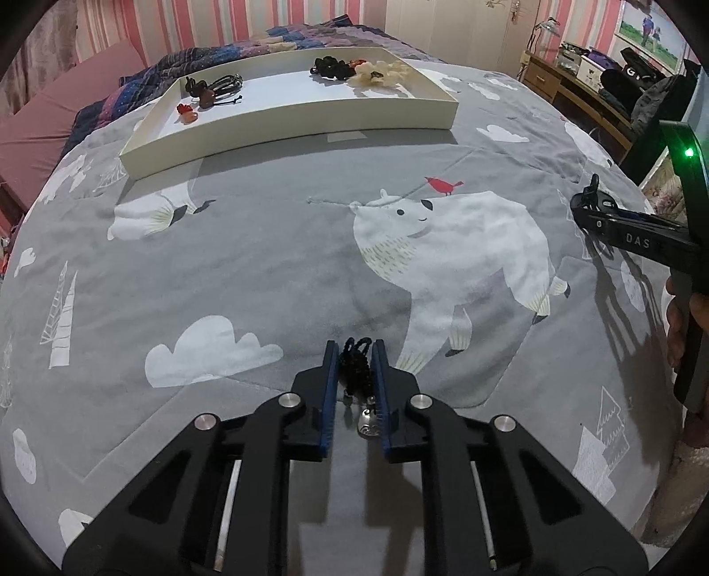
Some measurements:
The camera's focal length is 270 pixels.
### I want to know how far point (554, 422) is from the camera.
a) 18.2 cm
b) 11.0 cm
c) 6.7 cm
b

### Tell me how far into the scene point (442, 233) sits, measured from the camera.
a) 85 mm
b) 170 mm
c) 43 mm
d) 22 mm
b

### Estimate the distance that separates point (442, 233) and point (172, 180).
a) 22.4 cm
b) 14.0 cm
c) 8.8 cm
a

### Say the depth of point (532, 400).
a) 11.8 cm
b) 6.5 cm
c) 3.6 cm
a

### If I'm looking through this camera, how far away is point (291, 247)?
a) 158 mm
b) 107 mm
a

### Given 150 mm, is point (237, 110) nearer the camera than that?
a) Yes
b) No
b

